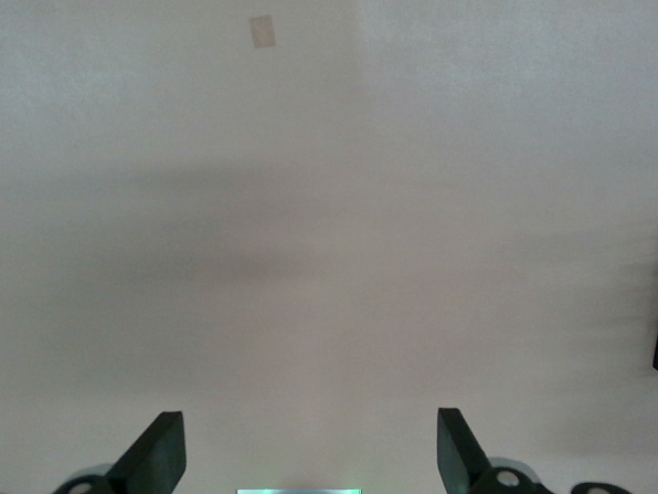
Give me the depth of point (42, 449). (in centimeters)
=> 65.2 cm
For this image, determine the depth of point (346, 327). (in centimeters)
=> 56.5 cm
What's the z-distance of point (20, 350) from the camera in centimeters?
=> 59.6 cm
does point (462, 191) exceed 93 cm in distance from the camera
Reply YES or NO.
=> NO
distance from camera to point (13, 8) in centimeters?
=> 46.0 cm
